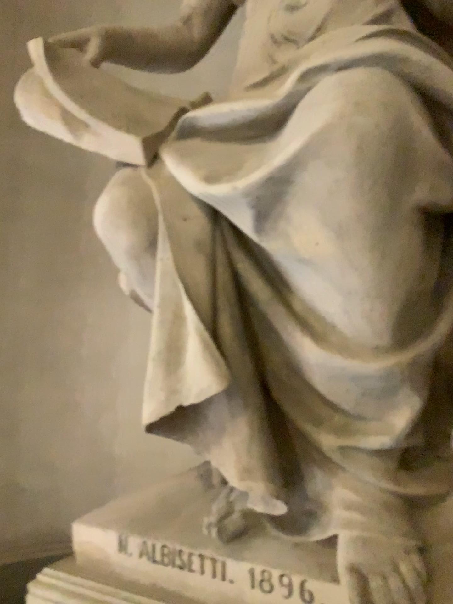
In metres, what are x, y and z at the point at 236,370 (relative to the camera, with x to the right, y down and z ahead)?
(0.02, 0.17, 1.20)

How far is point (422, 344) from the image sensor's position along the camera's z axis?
3.77ft

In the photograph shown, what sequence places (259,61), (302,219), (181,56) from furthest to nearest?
(181,56), (259,61), (302,219)

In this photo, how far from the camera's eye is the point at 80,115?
1.40 m

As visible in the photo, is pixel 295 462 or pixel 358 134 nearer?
pixel 358 134

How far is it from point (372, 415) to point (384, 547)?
295 millimetres

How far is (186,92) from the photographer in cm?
240

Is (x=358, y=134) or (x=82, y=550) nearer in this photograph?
(x=358, y=134)

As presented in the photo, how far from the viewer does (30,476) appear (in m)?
2.35

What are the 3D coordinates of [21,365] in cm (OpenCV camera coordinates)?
(-99, 31, 238)

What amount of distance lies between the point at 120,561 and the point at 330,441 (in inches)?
30.1

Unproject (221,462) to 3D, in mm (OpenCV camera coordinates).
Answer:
(-14, 406, 1242)

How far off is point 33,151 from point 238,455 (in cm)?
199

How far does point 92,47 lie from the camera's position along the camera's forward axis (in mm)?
1553

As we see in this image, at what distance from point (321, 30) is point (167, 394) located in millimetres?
1224

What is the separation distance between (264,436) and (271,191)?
60 cm

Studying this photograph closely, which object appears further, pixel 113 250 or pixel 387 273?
pixel 113 250

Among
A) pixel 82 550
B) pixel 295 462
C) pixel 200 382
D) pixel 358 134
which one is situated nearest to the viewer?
pixel 358 134

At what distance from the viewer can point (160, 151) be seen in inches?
52.5

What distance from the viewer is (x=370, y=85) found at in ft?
3.33

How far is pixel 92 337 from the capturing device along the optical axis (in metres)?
2.49

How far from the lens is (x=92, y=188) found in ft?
8.63

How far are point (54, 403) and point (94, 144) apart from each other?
4.81 ft
